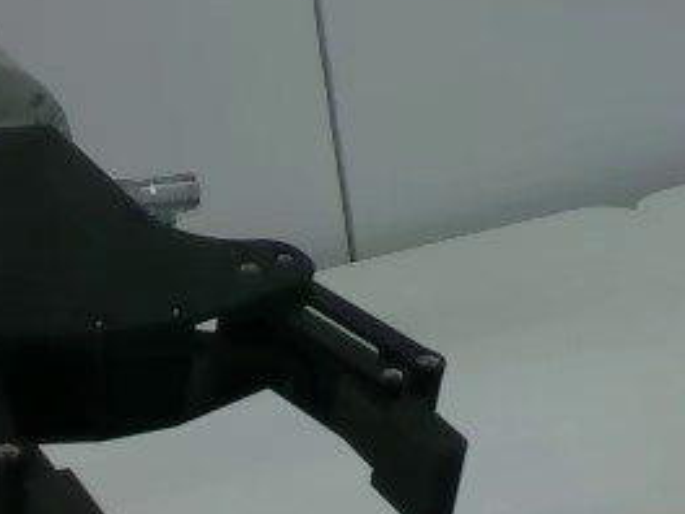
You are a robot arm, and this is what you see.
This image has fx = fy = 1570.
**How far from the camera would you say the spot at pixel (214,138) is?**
87.9 cm

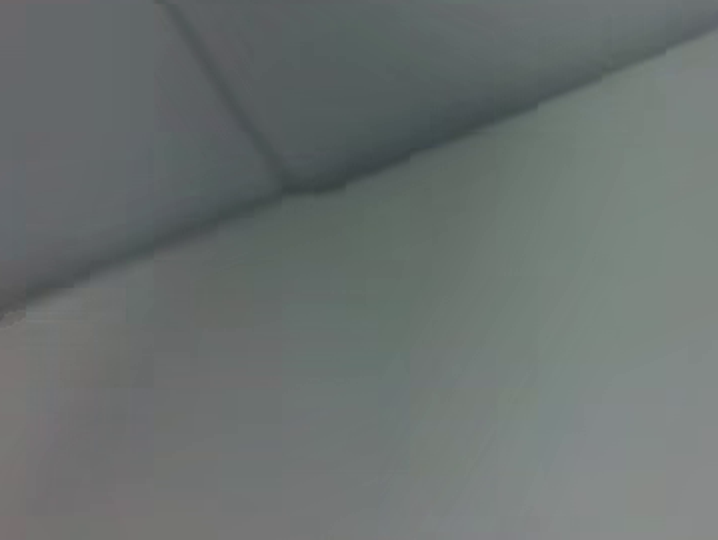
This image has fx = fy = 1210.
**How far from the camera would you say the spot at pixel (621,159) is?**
70.7 cm

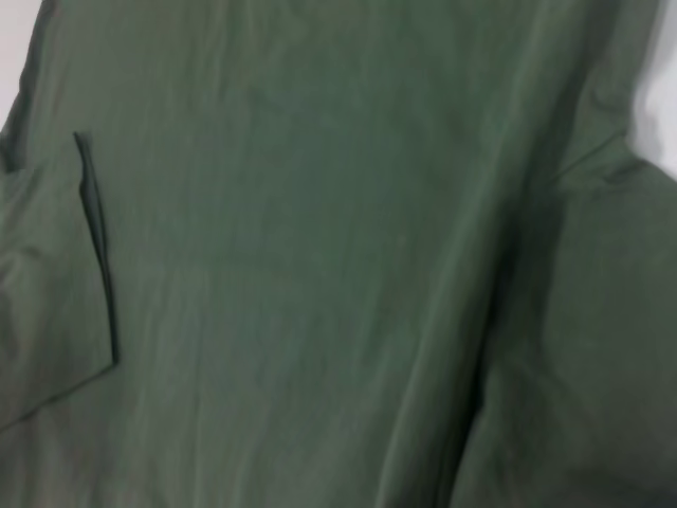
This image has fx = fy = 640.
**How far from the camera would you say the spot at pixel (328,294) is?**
29.4 cm

